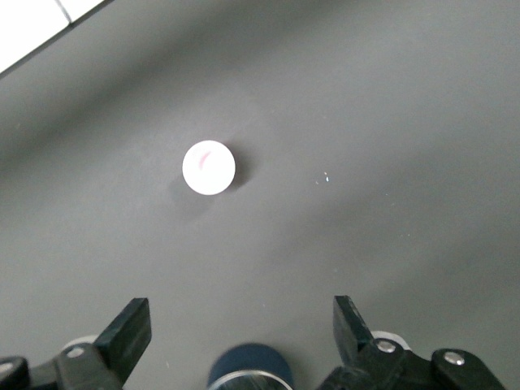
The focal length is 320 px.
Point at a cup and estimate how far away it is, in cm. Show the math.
Position in the image: (208, 167)
Opposite edges: (208, 140), (208, 195)
Size in the image = 195 − 140 = 55 px
True size ≈ 8.0 cm
Depth = focal length × true size ÷ size in the image = 320 × 8.0 ÷ 55 = 46.5 cm
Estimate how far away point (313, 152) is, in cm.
54.2
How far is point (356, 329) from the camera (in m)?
0.12
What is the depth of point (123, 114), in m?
0.52
